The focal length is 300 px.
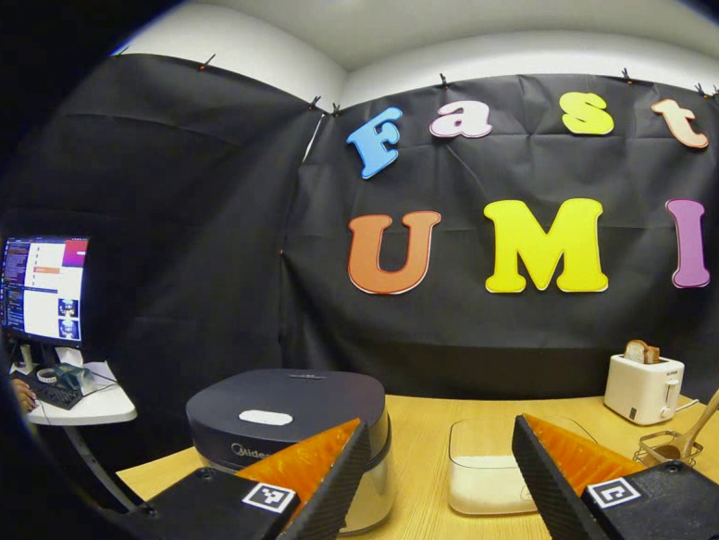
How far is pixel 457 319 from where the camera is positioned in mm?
724

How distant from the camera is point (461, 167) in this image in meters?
0.806

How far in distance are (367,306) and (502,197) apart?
0.526m

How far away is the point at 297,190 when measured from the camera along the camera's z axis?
1.114 metres

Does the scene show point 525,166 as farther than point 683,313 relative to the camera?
Yes

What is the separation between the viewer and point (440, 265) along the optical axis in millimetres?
783

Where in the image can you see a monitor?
(44, 290)

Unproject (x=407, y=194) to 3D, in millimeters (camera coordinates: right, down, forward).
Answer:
(142, -273, 902)

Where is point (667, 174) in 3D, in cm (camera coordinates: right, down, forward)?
(77.9, -34.2, 41.7)

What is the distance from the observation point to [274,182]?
3.489ft

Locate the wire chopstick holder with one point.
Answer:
(669, 447)

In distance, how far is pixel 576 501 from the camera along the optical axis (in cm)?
4.1

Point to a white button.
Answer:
(266,418)

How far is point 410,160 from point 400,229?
28.2cm

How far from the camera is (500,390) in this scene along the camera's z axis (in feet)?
2.113

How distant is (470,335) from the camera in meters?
0.696

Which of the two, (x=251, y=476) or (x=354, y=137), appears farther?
(x=354, y=137)

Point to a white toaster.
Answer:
[643, 387]

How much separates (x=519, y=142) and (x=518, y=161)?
85 millimetres

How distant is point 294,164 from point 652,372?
1.359 m

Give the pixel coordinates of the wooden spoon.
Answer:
(700, 415)
